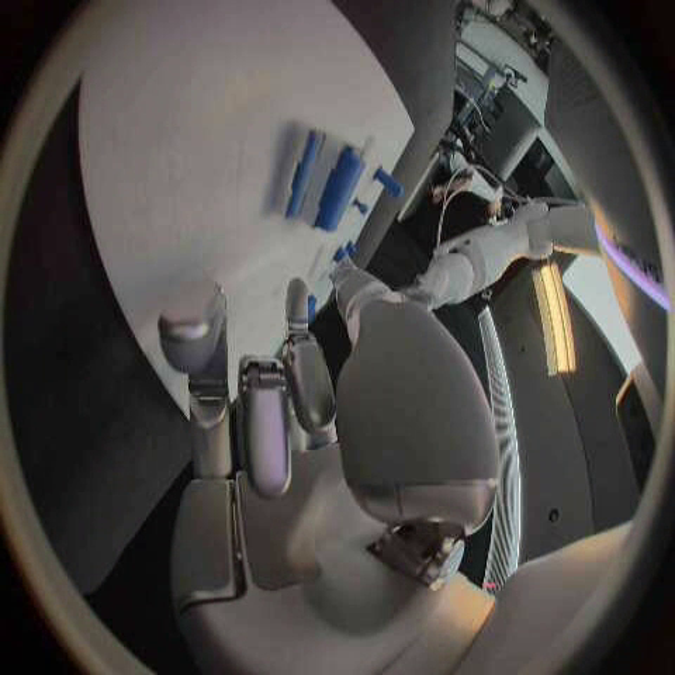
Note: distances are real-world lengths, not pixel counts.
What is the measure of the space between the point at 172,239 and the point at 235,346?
0.448ft

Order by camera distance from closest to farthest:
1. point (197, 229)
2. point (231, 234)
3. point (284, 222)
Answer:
point (197, 229) < point (231, 234) < point (284, 222)

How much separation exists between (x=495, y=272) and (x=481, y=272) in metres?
0.050

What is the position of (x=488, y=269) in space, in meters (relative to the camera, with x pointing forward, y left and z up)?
(0.308, -0.331, 0.114)

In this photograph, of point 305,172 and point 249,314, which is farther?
point 249,314

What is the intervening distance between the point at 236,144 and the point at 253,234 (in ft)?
0.190

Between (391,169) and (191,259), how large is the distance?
1.043ft

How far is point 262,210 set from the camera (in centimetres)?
11.6

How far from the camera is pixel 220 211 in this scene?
0.087 m

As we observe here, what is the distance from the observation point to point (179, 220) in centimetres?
6.8

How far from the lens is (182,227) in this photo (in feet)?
0.234

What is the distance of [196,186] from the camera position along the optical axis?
65 mm

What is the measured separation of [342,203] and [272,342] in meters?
0.220

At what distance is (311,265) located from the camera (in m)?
0.250

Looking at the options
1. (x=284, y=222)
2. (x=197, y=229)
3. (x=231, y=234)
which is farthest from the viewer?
(x=284, y=222)

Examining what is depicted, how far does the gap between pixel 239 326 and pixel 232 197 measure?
11.2 centimetres

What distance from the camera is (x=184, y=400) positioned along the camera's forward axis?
14.1 centimetres

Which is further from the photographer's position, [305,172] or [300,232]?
[300,232]

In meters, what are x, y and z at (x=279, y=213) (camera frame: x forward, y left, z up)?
(0.131, 0.041, 0.077)

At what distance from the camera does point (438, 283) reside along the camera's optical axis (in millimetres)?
321

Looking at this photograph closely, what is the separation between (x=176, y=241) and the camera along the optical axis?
2.85 inches

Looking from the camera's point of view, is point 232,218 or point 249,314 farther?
point 249,314

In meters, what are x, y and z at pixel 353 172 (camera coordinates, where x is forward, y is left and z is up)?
(0.125, -0.017, 0.102)
